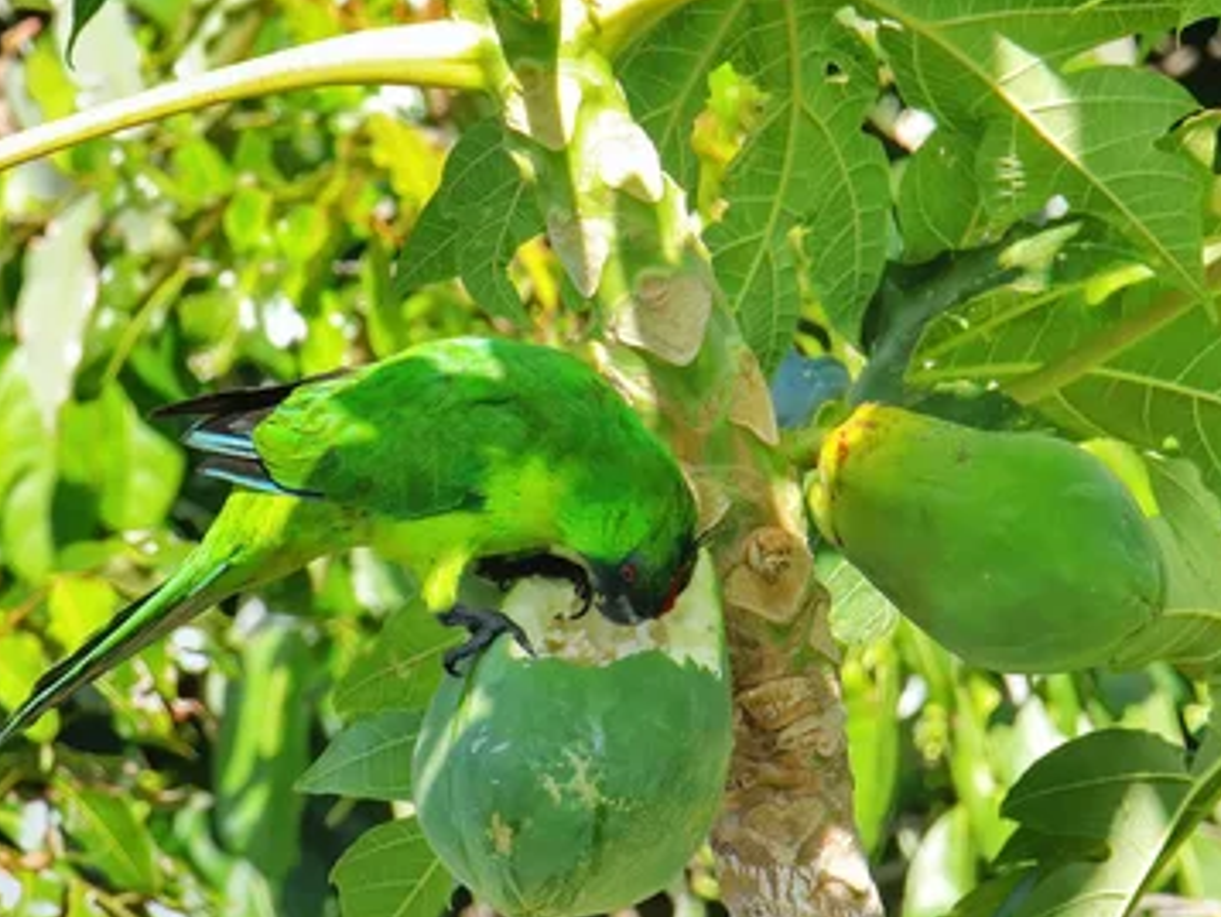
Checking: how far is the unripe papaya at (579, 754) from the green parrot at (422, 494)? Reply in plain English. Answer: Measured point to point, the unripe papaya at (579, 754) and the green parrot at (422, 494) are 0.23 m apart.
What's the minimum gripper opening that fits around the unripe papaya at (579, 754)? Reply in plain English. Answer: The unripe papaya at (579, 754) has a width of 0.11 m.
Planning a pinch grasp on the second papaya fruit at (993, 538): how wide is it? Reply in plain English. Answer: The width of the second papaya fruit at (993, 538) is 0.09 m.
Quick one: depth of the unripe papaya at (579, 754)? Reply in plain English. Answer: The depth of the unripe papaya at (579, 754) is 1.53 m.
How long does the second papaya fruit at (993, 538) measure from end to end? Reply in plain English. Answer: The physical length of the second papaya fruit at (993, 538) comes to roughly 0.14 m.
